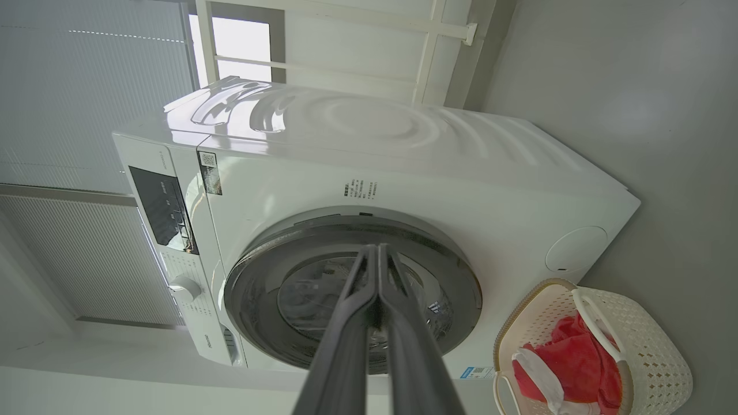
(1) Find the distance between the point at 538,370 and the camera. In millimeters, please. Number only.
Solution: 429
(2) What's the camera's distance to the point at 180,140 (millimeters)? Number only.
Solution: 405
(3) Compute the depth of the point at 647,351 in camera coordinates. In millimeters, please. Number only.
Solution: 353
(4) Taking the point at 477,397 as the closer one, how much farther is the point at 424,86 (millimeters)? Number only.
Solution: 240
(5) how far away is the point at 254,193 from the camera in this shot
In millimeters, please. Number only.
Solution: 437
